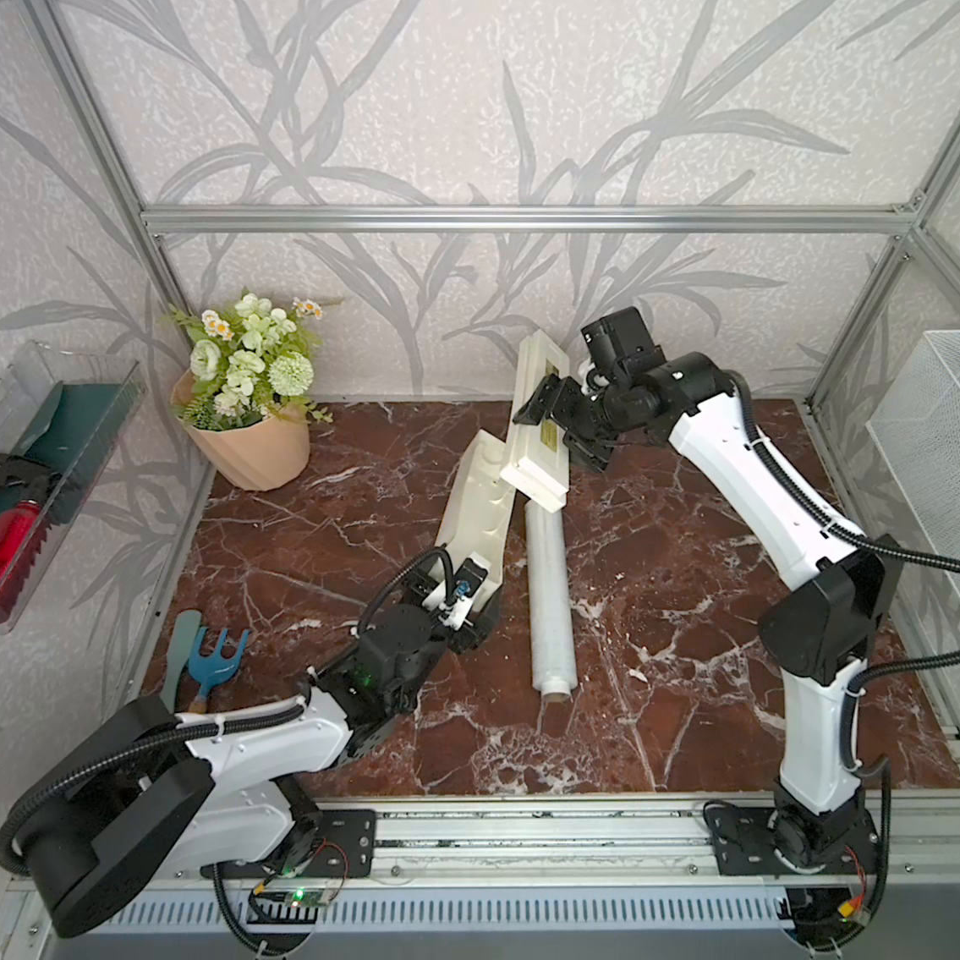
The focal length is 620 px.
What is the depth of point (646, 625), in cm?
93.5
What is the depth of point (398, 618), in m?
0.647
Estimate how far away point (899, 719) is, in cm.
84.8
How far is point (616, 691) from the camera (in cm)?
87.1
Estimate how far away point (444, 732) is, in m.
0.838
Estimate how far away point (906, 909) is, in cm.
71.6
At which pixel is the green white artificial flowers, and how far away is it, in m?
(253, 363), 0.883 m
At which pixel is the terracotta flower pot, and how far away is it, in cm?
(271, 452), 97.0 cm
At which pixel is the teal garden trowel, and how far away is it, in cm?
(186, 628), 91.6 cm
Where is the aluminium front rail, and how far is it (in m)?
(900, 841), 0.763 m
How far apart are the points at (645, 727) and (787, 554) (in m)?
0.426
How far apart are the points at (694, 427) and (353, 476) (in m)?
0.705
